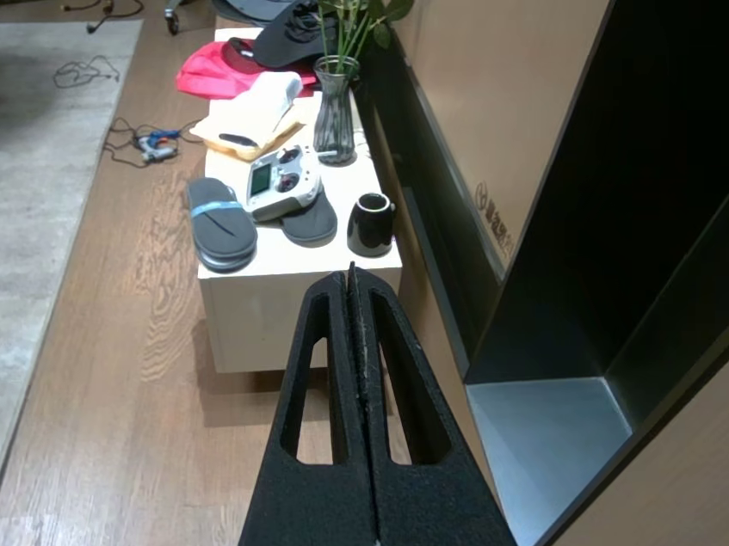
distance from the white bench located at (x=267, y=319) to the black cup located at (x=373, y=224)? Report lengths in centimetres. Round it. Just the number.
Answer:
28
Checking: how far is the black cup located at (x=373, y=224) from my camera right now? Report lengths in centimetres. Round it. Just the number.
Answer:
102
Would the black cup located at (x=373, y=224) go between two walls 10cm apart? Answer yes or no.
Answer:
yes
